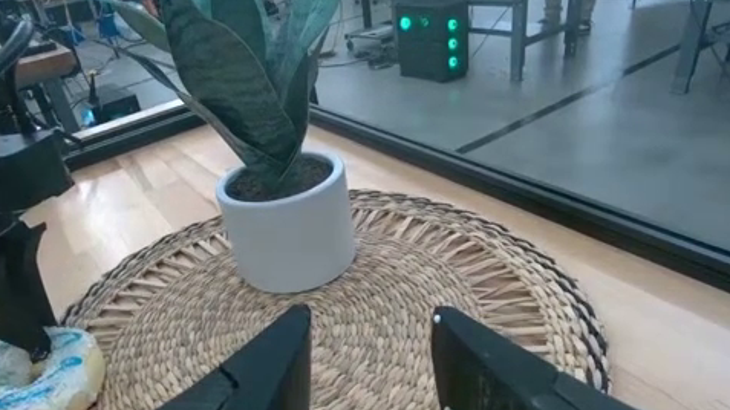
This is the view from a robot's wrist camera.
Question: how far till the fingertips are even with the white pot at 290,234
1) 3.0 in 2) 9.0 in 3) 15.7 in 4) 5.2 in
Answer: 2) 9.0 in

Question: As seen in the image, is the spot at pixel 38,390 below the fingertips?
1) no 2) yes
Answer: 2) yes

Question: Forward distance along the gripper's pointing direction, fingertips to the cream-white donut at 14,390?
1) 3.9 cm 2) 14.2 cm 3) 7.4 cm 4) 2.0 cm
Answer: 2) 14.2 cm

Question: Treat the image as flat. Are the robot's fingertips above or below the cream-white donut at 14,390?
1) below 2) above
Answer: 2) above

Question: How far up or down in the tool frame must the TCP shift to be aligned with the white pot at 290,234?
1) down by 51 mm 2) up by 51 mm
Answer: 1) down by 51 mm

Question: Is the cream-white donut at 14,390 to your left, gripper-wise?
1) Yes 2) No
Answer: 1) Yes

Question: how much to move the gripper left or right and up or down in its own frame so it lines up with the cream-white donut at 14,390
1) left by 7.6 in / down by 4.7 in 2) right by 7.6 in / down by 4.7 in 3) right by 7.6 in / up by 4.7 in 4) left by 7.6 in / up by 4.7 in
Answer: 1) left by 7.6 in / down by 4.7 in

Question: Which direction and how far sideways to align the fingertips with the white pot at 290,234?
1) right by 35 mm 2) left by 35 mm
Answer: 2) left by 35 mm

